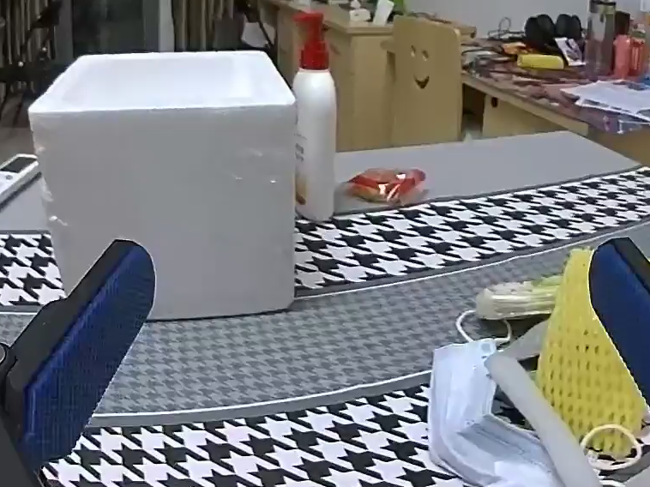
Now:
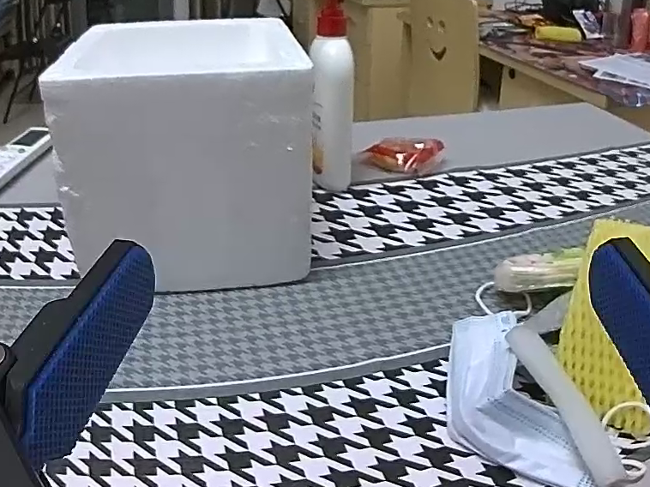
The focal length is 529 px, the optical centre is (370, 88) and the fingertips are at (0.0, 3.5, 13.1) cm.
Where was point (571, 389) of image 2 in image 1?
[550, 413]
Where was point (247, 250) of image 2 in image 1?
[233, 277]
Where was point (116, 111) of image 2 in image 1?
[101, 143]
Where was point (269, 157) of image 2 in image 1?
[253, 189]
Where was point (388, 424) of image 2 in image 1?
[371, 448]
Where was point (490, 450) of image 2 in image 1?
[471, 473]
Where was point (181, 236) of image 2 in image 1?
[169, 259]
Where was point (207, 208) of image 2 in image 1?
[192, 238]
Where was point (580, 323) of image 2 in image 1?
[557, 349]
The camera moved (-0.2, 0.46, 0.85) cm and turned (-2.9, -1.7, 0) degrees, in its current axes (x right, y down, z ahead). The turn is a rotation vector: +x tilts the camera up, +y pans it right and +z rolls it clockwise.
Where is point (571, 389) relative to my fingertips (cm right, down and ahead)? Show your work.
Same point in image 1: (550, 413)
Lens distortion: too large to triangulate
Depth ≈ 23.1 cm
Right of the camera ≈ 10.6 cm
Down from the camera ≈ 15.8 cm
Offset = (right, down, depth) − fingertips = (10.6, 15.8, 23.1) − (0.0, 3.5, 13.1) = (10.6, 12.3, 10.0) cm
Between the fingers? no
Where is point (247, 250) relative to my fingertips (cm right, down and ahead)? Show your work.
Same point in image 1: (233, 277)
Lens distortion: too large to triangulate
Depth ≈ 34.0 cm
Right of the camera ≈ -8.3 cm
Down from the camera ≈ 11.0 cm
Offset = (right, down, depth) − fingertips = (-8.3, 11.0, 34.0) − (0.0, 3.5, 13.1) = (-8.3, 7.5, 20.9) cm
Between the fingers? no
